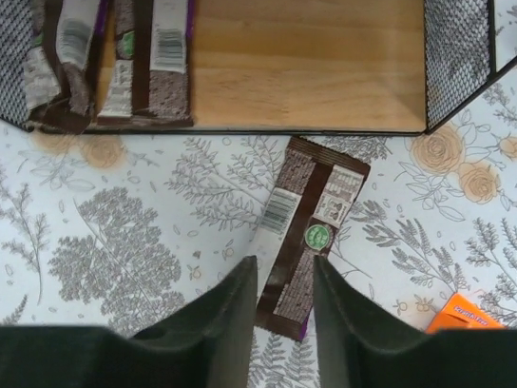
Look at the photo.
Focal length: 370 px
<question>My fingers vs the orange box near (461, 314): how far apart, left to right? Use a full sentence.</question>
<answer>The left/right gap between the gripper fingers and the orange box near (461, 314) measures 12.7 centimetres to the right.</answer>
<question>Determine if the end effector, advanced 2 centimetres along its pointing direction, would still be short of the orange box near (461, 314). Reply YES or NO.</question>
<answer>YES</answer>
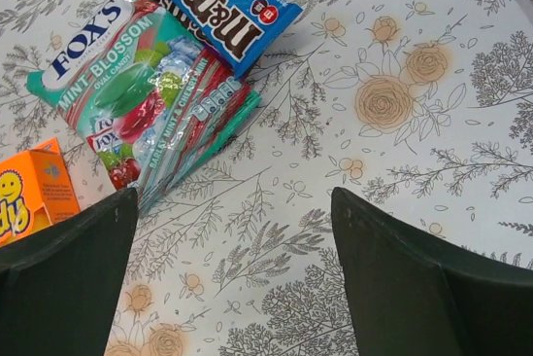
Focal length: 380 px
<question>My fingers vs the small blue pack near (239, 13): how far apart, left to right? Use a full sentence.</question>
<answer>The left/right gap between the gripper fingers and the small blue pack near (239, 13) measures 0.3 centimetres to the right.</answer>
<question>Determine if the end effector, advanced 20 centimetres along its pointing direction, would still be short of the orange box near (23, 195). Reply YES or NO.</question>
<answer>NO</answer>
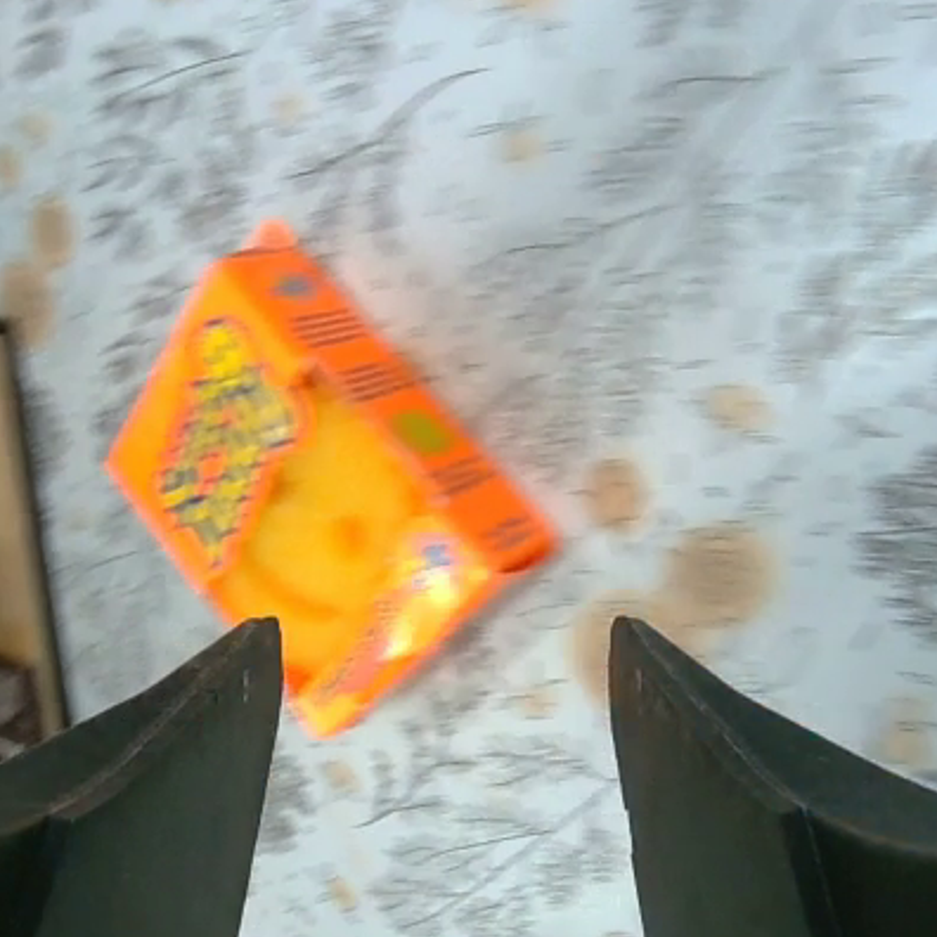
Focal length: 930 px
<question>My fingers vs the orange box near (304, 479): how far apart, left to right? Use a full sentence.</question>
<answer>The left/right gap between the gripper fingers and the orange box near (304, 479) measures 4.6 centimetres to the left.</answer>
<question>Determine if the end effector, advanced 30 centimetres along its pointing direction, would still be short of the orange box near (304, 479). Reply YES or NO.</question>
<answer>NO</answer>
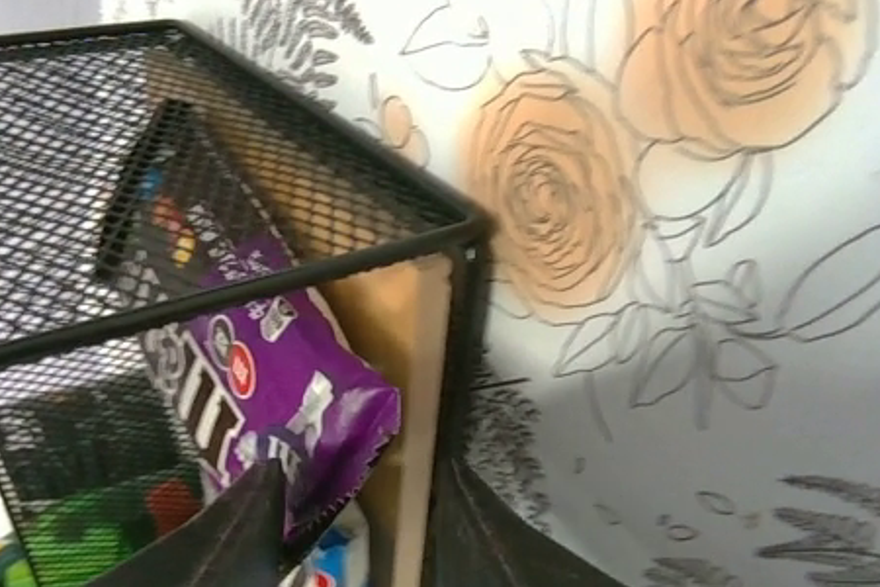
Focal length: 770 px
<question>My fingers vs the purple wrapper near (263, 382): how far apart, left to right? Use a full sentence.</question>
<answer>The left/right gap between the gripper fingers and the purple wrapper near (263, 382) measures 2.0 centimetres to the left.</answer>
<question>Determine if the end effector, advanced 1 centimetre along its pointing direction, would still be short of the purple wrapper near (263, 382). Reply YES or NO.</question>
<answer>YES</answer>
